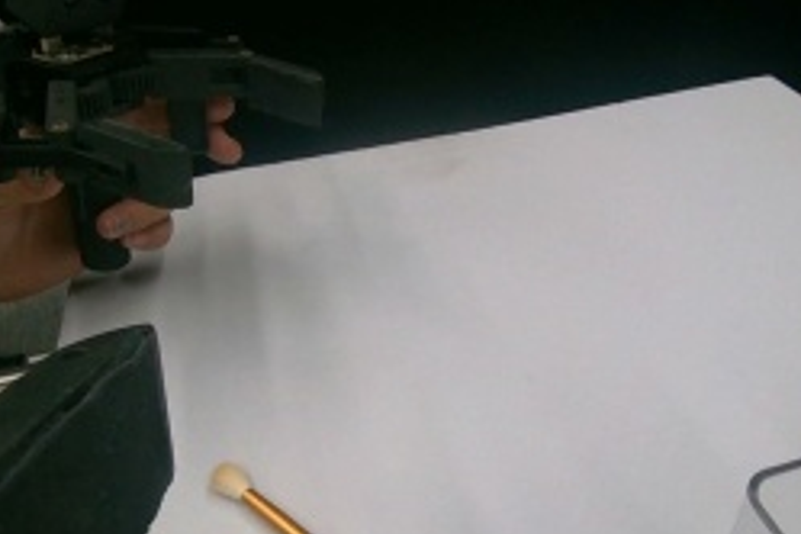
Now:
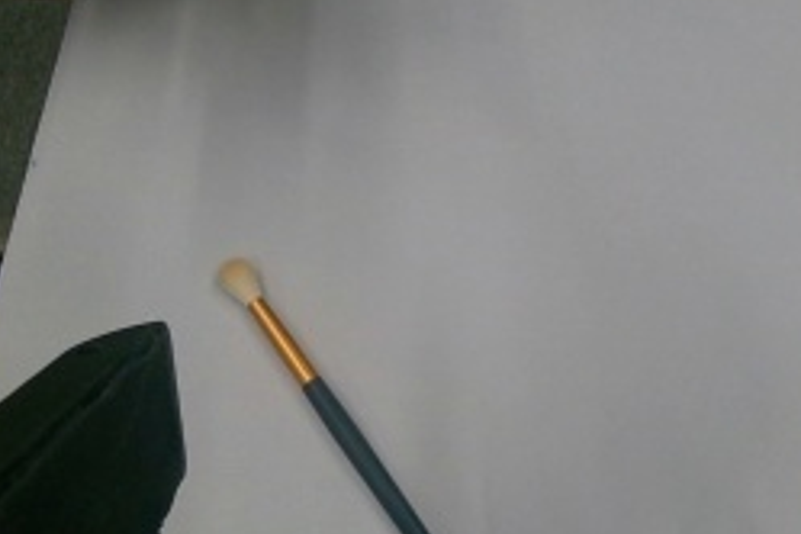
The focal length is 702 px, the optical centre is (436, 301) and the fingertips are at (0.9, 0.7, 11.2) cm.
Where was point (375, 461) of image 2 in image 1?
out of view
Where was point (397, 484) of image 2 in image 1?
out of view
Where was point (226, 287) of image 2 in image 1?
[218, 488]
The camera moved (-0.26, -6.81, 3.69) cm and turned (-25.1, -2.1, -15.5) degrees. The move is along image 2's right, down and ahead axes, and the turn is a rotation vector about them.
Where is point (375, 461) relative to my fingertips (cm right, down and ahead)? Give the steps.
Same point in image 1: out of view, so can't triangulate
Depth by eye: about 21.9 cm
Right of the camera = (x - centre x) * depth / focal length = (375 - 436) * 21.9 / 702 = -1.9 cm
Down from the camera = (y - centre y) * depth / focal length = (461 - 301) * 21.9 / 702 = 5.0 cm
From the fingertips = (right, down, depth) - fingertips = (-1.9, 5.0, 21.9) - (0.9, 0.7, 11.2) = (-2.8, 4.3, 10.7) cm
Between the fingers? no
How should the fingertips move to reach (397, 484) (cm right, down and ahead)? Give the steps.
Same point in image 1: out of view, so can't triangulate
Depth by eye: about 22.3 cm
Right of the camera = (x - centre x) * depth / focal length = (397 - 436) * 22.3 / 702 = -1.2 cm
Down from the camera = (y - centre y) * depth / focal length = (484 - 301) * 22.3 / 702 = 5.8 cm
From the fingertips = (right, down, depth) - fingertips = (-1.2, 5.8, 22.3) - (0.9, 0.7, 11.2) = (-2.1, 5.1, 11.1) cm
Between the fingers? no
